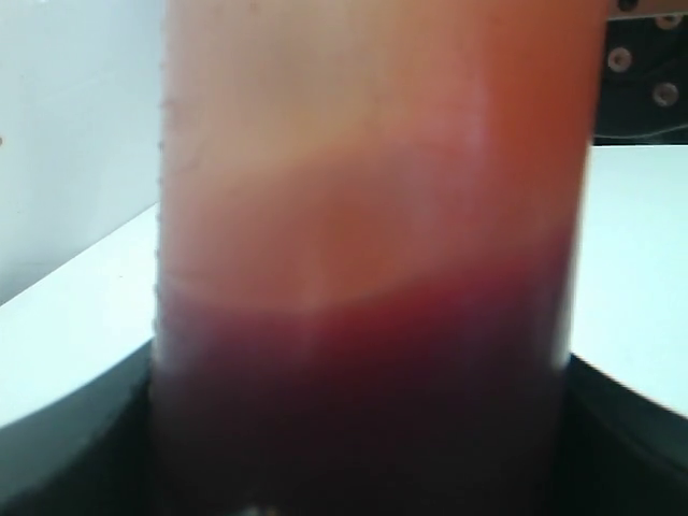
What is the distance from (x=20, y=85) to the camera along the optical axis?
1.721 ft

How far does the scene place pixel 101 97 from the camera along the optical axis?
60.8 centimetres

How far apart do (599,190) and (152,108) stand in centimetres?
52.9

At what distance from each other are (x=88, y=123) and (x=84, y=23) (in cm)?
10.6

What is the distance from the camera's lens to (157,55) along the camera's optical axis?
0.673 metres

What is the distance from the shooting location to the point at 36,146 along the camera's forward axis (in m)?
0.544

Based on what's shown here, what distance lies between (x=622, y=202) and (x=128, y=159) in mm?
546

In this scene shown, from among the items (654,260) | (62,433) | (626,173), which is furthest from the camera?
(626,173)

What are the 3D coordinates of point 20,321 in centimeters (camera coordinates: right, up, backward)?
(-27.7, -7.5, -46.1)

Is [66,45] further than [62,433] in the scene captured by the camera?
Yes

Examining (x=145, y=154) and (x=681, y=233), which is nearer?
(x=681, y=233)

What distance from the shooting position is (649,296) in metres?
0.373

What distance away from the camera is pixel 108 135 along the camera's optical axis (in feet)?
2.038

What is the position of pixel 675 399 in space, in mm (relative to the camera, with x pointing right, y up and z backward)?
(183, -90, -293)

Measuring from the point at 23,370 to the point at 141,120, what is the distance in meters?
0.358

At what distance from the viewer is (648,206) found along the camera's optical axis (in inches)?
18.94

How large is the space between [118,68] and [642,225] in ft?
1.886

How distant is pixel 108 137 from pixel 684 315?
0.590m

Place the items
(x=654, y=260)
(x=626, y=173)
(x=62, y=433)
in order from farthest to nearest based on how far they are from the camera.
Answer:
(x=626, y=173) > (x=654, y=260) > (x=62, y=433)

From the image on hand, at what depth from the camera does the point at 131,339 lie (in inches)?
16.25

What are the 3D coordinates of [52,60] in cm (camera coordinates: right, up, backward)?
(-29.9, 17.9, -55.1)

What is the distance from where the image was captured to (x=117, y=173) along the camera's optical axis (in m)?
0.638

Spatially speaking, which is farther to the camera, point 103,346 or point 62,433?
point 103,346
